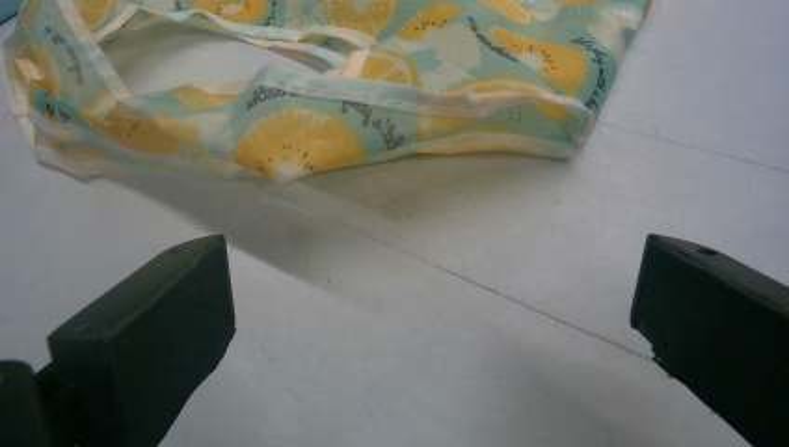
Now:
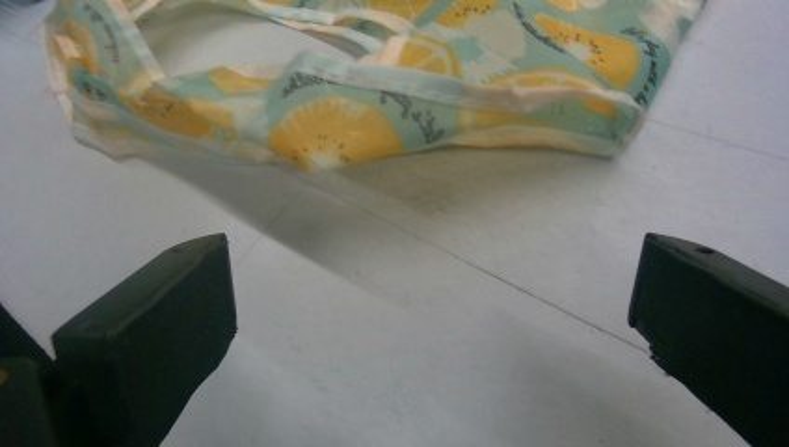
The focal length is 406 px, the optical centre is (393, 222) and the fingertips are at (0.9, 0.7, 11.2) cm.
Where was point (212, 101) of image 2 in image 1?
[177, 118]
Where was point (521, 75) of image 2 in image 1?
[478, 83]
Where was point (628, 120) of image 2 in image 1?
[580, 123]
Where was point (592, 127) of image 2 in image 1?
[549, 131]
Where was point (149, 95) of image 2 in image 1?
[114, 115]
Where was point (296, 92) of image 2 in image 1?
[260, 105]
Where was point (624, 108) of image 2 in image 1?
[575, 112]
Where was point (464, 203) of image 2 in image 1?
[430, 209]
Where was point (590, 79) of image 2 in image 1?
[543, 85]
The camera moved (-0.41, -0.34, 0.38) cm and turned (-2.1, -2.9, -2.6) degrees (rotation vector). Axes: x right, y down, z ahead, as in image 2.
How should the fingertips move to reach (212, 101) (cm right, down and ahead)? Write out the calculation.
Same point in image 1: (177, 118)
Lens distortion: small
Corrected for the turn = (177, 118) rotated by (2.1, 2.9, 2.6) degrees = (206, 96)
Shift in x = 206 − 212 = -6 px, too small to triangulate
Depth by eye ≈ 13.9 cm
Right of the camera = (x − centre x) × depth ÷ focal length = (212 − 393) × 13.9 ÷ 406 = -6.2 cm
Down from the camera = (y − centre y) × depth ÷ focal length = (101 − 222) × 13.9 ÷ 406 = -4.1 cm
From the fingertips = (right, down, depth) − fingertips = (-6.2, -4.1, 13.9) − (0.9, 0.7, 11.2) = (-7.1, -4.8, 2.7) cm
Would the fingertips close on that exact spot? no
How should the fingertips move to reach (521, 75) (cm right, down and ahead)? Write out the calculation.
Same point in image 1: (478, 83)
Lens distortion: small, but the point shifts too little to triangulate reliably
Depth by eye ≈ 14.2 cm
Right of the camera = (x − centre x) × depth ÷ focal length = (521 − 393) × 14.2 ÷ 406 = 4.5 cm
Down from the camera = (y − centre y) × depth ÷ focal length = (75 − 222) × 14.2 ÷ 406 = -5.1 cm
From the fingertips = (right, down, depth) − fingertips = (4.5, -5.1, 14.2) − (0.9, 0.7, 11.2) = (3.6, -5.8, 3.0) cm
Would the fingertips close on that exact spot? no
